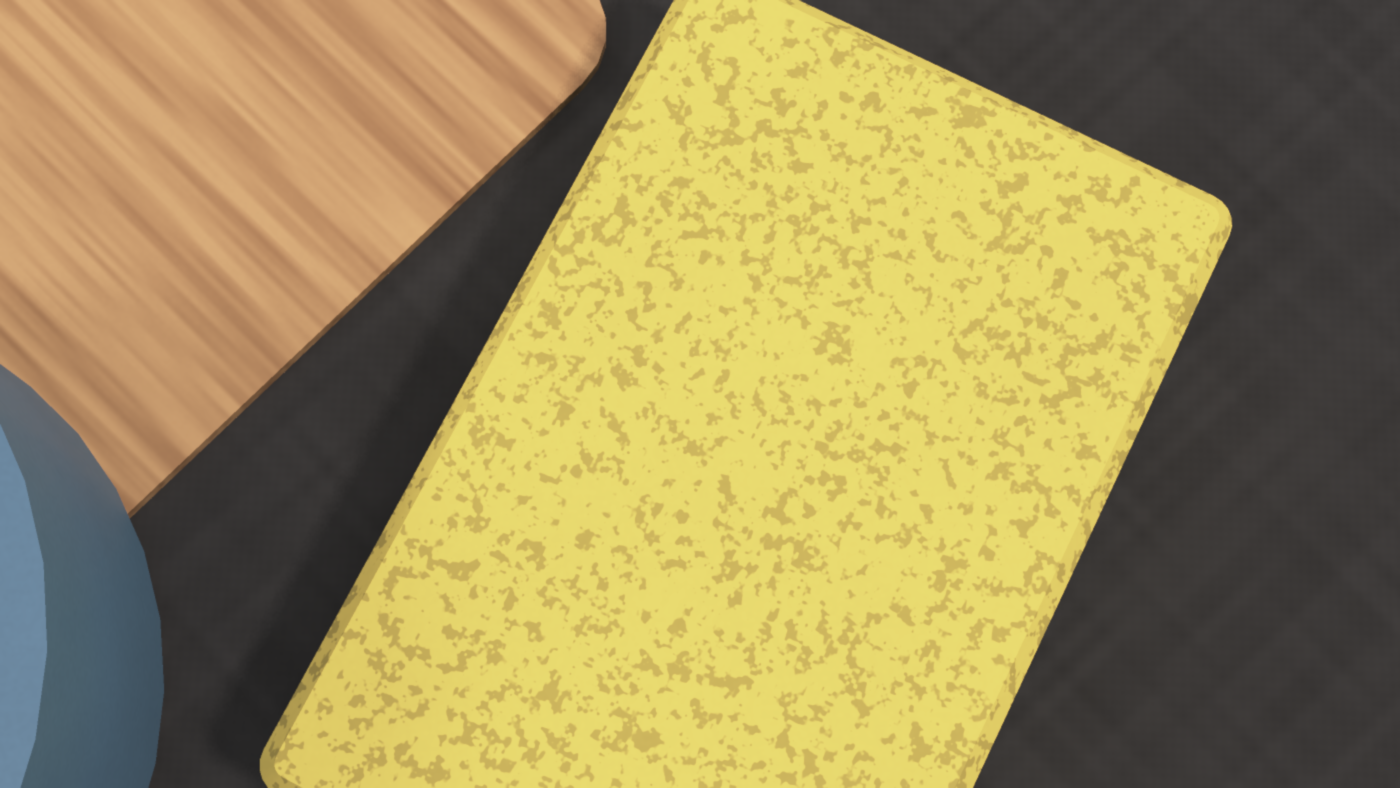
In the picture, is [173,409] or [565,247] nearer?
[565,247]

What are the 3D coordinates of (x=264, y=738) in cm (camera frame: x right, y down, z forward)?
(-5.4, 4.3, 25.2)

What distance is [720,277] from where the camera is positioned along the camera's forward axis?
0.237 m

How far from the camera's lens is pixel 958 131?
0.793 ft

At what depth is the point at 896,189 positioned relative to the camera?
0.788 feet

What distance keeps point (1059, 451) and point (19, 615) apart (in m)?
0.115

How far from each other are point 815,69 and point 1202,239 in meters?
0.050

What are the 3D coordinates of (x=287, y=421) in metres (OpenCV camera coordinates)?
(-0.053, 0.004, 0.261)

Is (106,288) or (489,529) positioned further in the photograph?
(106,288)

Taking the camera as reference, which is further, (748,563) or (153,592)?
(153,592)

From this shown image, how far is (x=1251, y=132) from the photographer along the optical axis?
27.2cm

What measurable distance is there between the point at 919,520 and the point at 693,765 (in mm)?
38

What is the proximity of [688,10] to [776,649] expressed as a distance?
7.8cm

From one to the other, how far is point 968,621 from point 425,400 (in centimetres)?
7.8

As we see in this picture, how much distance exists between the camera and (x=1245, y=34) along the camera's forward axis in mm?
275

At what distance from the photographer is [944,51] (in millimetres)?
274

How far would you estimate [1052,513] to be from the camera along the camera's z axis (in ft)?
0.759

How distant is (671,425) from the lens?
0.765 feet

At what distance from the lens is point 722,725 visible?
225 millimetres

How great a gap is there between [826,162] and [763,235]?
12 millimetres

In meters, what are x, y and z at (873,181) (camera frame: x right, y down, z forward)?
(0.021, -0.025, 0.240)
